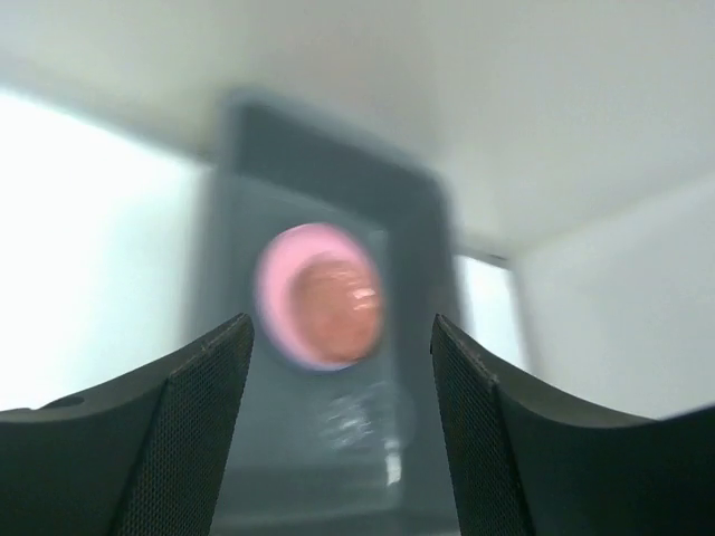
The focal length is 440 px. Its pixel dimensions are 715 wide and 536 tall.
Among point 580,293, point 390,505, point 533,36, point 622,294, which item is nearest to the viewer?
point 533,36

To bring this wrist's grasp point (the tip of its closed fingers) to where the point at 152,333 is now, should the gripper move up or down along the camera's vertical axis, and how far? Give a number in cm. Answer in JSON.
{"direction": "down", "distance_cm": 5.1}

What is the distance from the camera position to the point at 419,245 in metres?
0.697

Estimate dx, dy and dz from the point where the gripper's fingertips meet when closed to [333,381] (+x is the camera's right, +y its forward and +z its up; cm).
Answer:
(-2.7, 44.8, -13.2)

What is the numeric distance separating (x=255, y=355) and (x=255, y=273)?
10.9cm

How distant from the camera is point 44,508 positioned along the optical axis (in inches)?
2.23

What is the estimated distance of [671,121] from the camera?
59.2cm

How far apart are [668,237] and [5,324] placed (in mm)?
956

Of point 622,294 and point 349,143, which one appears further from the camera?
point 622,294

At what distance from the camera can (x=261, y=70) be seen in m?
0.499

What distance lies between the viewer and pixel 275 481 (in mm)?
505

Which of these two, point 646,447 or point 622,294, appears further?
point 622,294

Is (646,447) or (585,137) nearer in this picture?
(646,447)

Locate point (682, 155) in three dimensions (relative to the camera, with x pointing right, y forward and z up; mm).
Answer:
(498, 666, 179)

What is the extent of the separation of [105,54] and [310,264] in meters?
0.332

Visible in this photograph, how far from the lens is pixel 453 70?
50.7 cm

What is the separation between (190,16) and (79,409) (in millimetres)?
474

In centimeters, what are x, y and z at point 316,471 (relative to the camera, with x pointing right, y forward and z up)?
(-5.1, 54.0, -24.7)

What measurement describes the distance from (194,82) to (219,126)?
3.67 inches

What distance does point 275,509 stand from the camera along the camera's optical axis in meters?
0.493

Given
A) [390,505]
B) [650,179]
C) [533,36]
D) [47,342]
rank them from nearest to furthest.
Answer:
[47,342] → [533,36] → [390,505] → [650,179]

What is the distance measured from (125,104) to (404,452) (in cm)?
58.5

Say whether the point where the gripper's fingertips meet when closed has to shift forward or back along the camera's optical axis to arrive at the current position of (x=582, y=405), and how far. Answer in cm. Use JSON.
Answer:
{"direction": "back", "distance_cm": 7.3}

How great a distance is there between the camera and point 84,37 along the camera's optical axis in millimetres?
450

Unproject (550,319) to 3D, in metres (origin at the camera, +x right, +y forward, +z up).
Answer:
(0.405, 0.918, -0.101)

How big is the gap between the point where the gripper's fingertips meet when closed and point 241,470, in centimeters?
41.3

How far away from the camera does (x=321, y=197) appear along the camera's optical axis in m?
0.679
